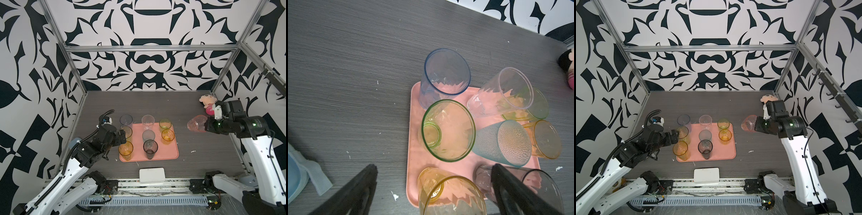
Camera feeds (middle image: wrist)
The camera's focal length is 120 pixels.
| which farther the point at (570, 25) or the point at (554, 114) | point at (570, 25) |
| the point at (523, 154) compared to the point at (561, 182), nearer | point at (523, 154) |
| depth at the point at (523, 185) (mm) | 70 |
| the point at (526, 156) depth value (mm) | 223 |
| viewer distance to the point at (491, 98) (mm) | 249 |
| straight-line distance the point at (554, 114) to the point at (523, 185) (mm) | 557 |
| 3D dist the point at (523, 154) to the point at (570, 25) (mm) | 768 |
